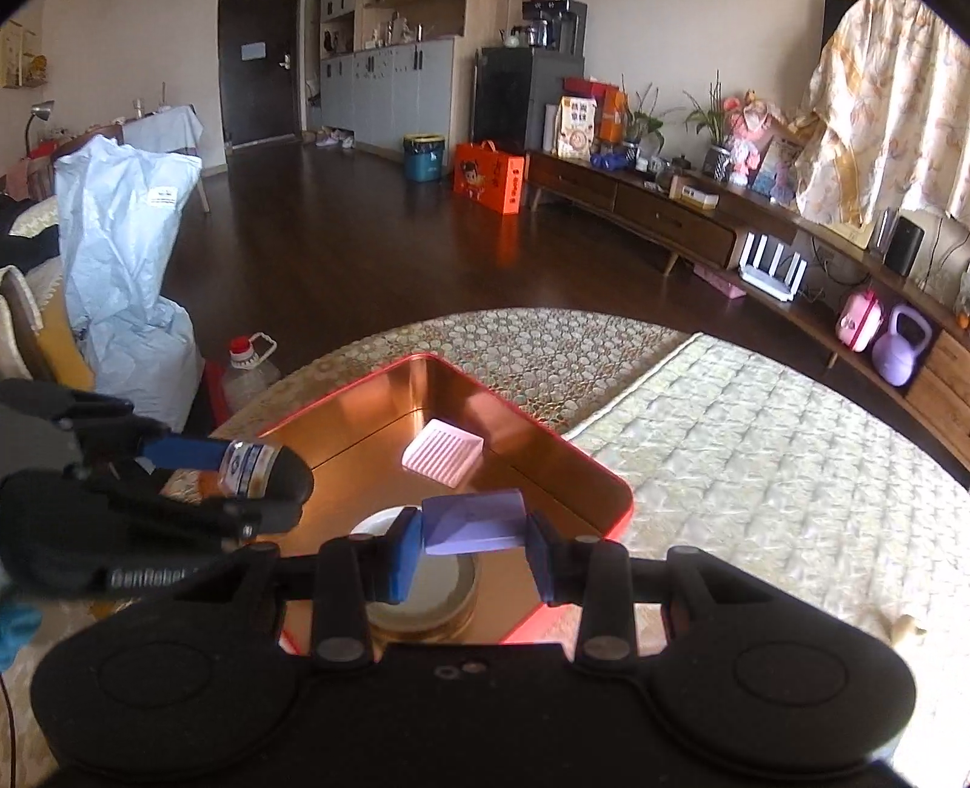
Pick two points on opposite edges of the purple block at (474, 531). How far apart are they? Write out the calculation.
True size ≈ 1.9 cm
Edge pixels: (471, 493), (477, 552)
Size in the image = √((477 - 471)² + (552 - 493)²) = 59 px
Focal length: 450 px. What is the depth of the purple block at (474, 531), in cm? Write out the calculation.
Distance from the camera = focal length × true size / size in the image = 450 × 1.9 / 59 = 14.5 cm
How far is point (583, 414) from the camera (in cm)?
37.5
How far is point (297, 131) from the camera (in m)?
4.042
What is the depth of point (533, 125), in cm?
193.6
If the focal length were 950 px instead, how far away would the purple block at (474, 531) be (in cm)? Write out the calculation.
Distance from the camera = focal length × true size / size in the image = 950 × 1.9 / 59 = 30.6 cm
